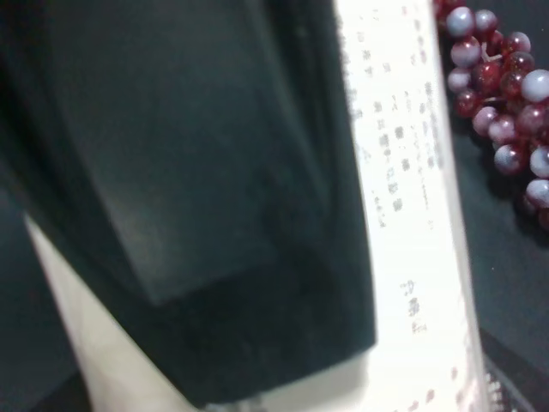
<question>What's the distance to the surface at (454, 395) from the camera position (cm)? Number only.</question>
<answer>6.8</answer>
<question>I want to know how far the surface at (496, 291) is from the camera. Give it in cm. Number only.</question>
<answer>33.0</answer>
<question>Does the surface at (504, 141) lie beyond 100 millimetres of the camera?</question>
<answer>yes</answer>
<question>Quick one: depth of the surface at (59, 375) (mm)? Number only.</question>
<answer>291</answer>
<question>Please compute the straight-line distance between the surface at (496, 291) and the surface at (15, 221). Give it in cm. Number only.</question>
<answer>29.5</answer>
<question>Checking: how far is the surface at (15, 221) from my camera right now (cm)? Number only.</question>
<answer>31.0</answer>
